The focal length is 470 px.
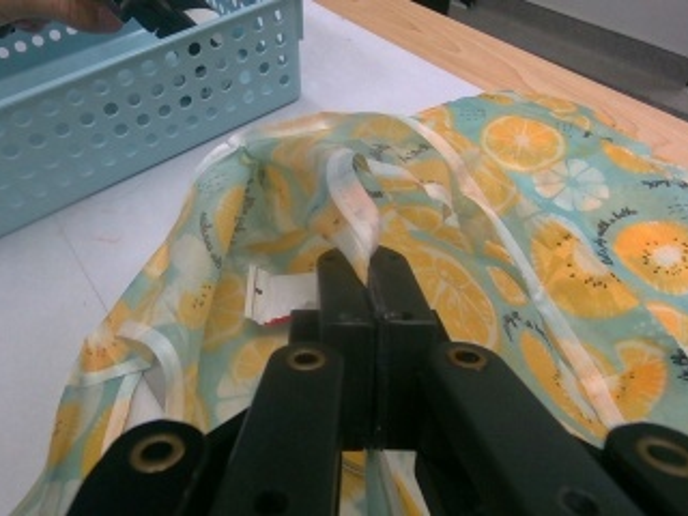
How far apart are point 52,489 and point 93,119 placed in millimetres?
196

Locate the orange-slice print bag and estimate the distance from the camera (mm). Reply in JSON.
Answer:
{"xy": [615, 246], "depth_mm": 264}

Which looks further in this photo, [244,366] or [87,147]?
[87,147]

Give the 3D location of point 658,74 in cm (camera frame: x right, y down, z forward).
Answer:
(92.2, -54.0, 142.1)

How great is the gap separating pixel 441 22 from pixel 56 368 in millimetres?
440

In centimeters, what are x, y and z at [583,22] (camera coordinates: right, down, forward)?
(75.0, -74.0, 150.5)

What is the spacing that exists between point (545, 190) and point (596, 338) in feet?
0.361

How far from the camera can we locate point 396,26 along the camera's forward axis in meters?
0.456

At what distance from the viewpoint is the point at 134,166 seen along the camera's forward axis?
0.304 m

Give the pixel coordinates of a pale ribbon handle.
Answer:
(349, 198)

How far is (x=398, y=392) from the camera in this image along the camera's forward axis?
0.081 m

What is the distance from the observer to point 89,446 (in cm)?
20.0

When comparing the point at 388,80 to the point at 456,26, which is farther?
the point at 456,26

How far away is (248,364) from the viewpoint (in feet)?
0.737

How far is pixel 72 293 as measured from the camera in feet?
0.833

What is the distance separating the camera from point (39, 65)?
0.396 meters

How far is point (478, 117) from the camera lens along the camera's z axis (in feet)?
1.061

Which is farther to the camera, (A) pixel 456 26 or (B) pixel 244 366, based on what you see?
(A) pixel 456 26

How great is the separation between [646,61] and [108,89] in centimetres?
163.4
